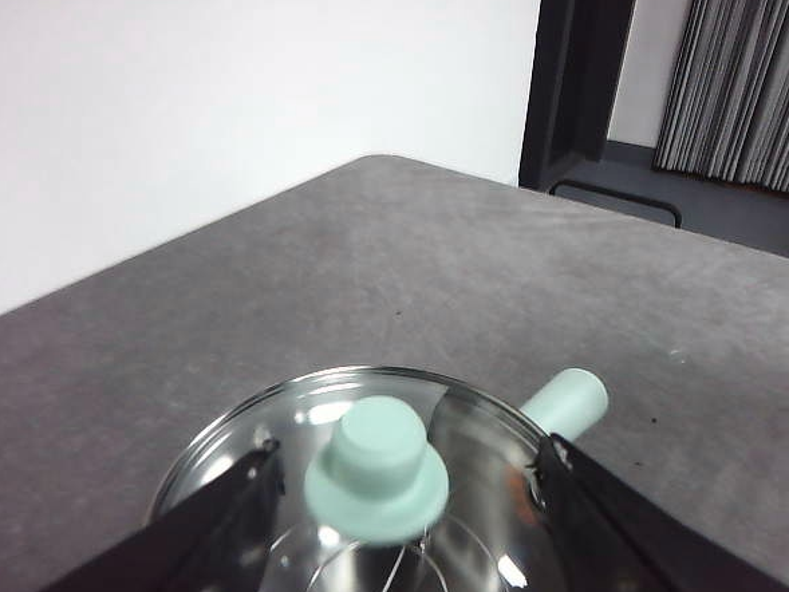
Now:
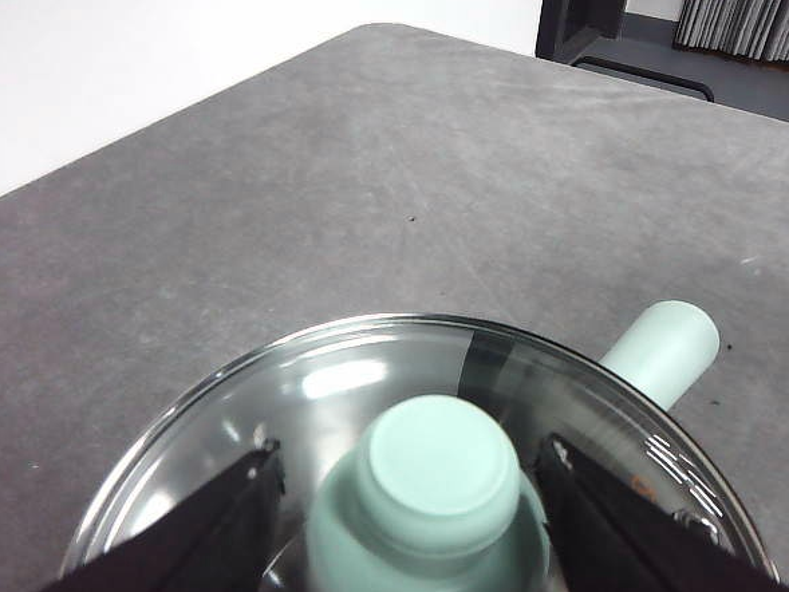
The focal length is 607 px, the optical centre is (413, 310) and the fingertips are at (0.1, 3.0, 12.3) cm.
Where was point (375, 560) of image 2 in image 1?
[347, 493]
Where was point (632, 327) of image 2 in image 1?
[543, 388]
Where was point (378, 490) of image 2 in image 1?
[347, 444]
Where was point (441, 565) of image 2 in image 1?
[385, 488]
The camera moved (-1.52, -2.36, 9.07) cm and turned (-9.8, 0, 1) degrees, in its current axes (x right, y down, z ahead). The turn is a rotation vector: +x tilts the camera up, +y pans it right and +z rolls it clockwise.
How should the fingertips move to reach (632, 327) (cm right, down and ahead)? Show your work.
Same point in image 1: (543, 388)
Lens distortion: small
Without the rotation = (543, 388) rotated by (9.8, 0, -1) degrees = (543, 281)
Disparity in x = 543 - 632 = -89 px
Pixels from centre = 543 - 413 = 130 px
Depth = (focal length * move right - pixels from centre * move ahead) / disparity = (607 * (-1.52) - 130 * 9.07) / (-89) = (-922.64 - 1179.1) / (-89) = -2101.74 / (-89) = 23.6 cm
Right of the camera = (x - centre x) * depth / focal length = (632 - 413) * 23.6 / 607 = 8.5 cm
Down from the camera = (y - centre y) * depth / focal length = (327 - 310) * 23.6 / 607 = 0.7 cm
From the fingertips = (right, down, depth) - fingertips = (8.5, 0.7, 23.6) - (0.1, 3.0, 12.3) = (8.4, -2.3, 11.3) cm
Is that point where the fingertips would close? no
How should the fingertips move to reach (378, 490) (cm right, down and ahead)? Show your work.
Same point in image 1: (347, 444)
Lens distortion: small
Without the rotation = (347, 444) rotated by (9.8, 0, -1) degrees = (350, 339)
Disparity in y = 339 - 490 = -151 px
Pixels from centre = 339 - 310 = 29 px
Depth = (focal length * move down - pixels from centre * move ahead) / disparity = (607 * (-2.36) - 29 * 9.07) / (-151) = (-1432.52 - 263.03) / (-151) = -1695.55 / (-151) = 11.2 cm
Right of the camera = (x - centre x) * depth / focal length = (378 - 413) * 11.2 / 607 = -0.6 cm
Down from the camera = (y - centre y) * depth / focal length = (490 - 310) * 11.2 / 607 = 3.3 cm
From the fingertips = (right, down, depth) - fingertips = (-0.6, 3.3, 11.2) - (0.1, 3.0, 12.3) = (-0.7, 0.3, -1.1) cm
Is that point where the fingertips would close? yes
